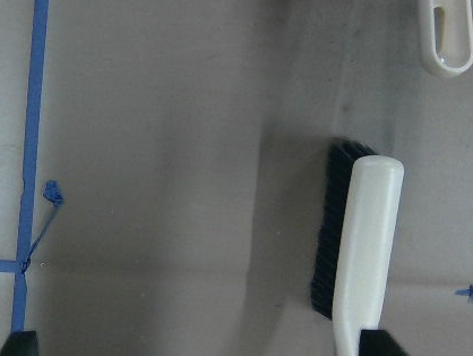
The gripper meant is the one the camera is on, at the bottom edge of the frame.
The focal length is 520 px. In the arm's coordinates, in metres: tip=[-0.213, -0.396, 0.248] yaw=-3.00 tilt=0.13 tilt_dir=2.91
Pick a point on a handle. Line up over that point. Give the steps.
Handle: pixel (376, 184)
Where the gripper would land: (137, 177)
Error right in the image ≈ 0.167 m
Error up in the image ≈ 0.000 m
Image right, in the arm's axes = (cos(yaw), sin(yaw)) = (cos(-3.00), sin(-3.00)) = (-0.990, -0.141)
Image up, in the arm's axes = (-sin(yaw), cos(yaw)) = (0.141, -0.990)
Move = error right · image right + error up · image up = 0.167 · (-0.990, -0.141) + 0.000 · (0.141, -0.990) = (-0.165, -0.024) m
New position = tip + move = (-0.213, -0.396) + (-0.165, -0.024) = (-0.378, -0.420) m
Length of the move = √((-0.165)² + (-0.024)²) = 0.167 m
Lined up before the move (within 0.02 m)? 0.167 ≥ 0.02, so no
